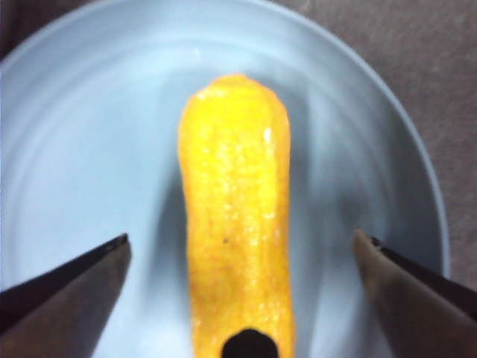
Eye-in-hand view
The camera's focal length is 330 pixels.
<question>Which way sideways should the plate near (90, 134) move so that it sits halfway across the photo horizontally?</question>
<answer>right</answer>
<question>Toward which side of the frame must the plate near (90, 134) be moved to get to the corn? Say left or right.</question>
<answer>right</answer>
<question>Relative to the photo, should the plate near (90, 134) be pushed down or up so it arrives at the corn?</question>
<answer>down</answer>
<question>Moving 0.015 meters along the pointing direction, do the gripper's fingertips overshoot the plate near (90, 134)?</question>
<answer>nope</answer>
